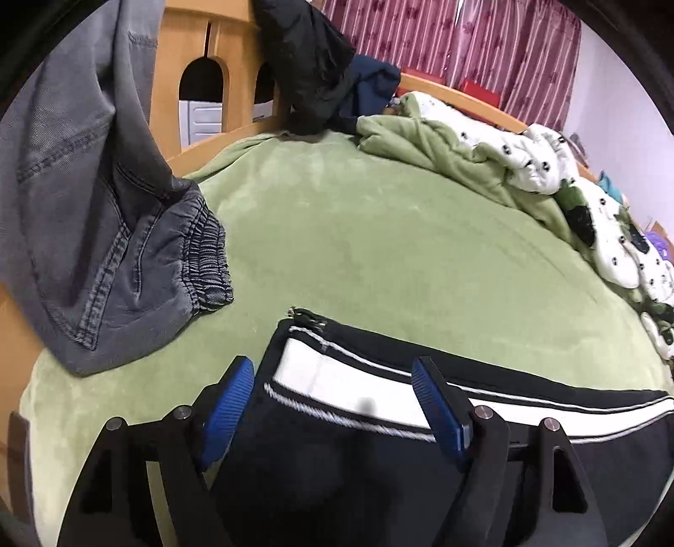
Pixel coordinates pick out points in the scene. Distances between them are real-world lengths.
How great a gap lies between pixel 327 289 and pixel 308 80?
524mm

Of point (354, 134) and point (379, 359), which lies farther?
point (354, 134)

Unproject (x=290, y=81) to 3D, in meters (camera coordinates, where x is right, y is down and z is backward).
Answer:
(-0.094, -0.470, -0.431)

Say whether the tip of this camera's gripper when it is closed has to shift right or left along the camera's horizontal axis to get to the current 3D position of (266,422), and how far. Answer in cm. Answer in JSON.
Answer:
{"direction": "left", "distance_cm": 3.9}

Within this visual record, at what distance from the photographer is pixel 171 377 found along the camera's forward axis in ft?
0.51

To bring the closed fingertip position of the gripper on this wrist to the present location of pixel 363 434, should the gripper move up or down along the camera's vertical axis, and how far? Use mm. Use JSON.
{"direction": "down", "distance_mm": 54}

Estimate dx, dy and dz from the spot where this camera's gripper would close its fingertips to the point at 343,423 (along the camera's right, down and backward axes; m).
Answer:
(0.007, 0.047, -0.015)

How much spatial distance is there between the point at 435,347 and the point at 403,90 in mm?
875

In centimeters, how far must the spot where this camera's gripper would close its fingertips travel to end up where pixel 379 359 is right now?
6.1

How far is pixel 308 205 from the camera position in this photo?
347 mm

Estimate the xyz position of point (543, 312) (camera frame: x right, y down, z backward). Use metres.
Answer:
(0.303, 0.029, -0.281)

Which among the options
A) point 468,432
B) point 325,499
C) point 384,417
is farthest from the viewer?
point 384,417

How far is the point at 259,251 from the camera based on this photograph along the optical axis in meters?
0.27

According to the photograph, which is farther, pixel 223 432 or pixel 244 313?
pixel 244 313

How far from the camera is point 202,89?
1.142 ft

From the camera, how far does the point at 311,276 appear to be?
0.25m

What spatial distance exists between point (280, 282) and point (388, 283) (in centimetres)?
10.9

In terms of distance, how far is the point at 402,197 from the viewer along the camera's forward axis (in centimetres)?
42.8

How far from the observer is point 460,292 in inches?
10.79

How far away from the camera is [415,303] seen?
250 mm

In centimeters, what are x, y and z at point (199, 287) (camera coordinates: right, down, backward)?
(-11.2, -0.4, -19.8)

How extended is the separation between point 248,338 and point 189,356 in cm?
4.9

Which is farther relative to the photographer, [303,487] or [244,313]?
[244,313]

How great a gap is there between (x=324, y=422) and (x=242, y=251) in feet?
0.64

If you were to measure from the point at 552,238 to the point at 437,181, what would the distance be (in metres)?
0.36

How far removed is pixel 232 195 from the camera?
1.112ft

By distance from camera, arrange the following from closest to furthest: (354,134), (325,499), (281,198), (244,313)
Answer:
(325,499) < (244,313) < (281,198) < (354,134)
